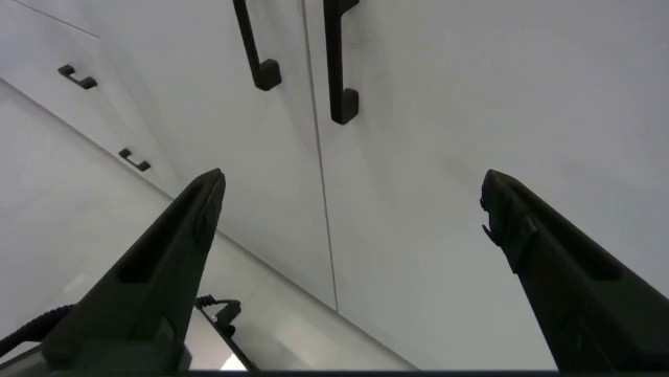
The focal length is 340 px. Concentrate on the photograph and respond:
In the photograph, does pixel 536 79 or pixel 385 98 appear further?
pixel 385 98

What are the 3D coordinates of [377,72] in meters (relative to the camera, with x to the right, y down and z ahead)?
(0.030, -0.075, 0.220)

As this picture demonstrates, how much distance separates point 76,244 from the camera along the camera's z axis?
91.4 centimetres

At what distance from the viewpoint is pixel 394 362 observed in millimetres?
659

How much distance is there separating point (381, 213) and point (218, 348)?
0.358 meters

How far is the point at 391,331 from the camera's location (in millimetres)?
543

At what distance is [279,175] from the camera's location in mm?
424

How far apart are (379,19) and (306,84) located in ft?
0.311

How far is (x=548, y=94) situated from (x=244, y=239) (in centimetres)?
67.4

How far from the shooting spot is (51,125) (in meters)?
1.284

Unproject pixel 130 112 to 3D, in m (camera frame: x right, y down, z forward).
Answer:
(-0.367, -0.138, 0.618)

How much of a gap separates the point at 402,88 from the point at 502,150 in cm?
7.0

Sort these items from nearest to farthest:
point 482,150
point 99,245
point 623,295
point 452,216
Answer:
point 623,295
point 482,150
point 452,216
point 99,245

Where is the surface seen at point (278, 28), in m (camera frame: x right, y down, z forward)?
(-0.039, -0.118, 0.252)

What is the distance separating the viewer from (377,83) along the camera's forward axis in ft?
0.743

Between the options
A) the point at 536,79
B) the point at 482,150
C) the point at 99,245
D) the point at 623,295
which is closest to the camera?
the point at 623,295

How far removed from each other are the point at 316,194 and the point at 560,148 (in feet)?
0.851

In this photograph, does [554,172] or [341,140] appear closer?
[554,172]

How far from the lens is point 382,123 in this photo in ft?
0.811

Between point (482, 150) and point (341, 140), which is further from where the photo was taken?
point (341, 140)

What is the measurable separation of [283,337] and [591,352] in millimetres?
714

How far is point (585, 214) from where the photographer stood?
0.189 m

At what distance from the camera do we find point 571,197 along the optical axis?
187 millimetres
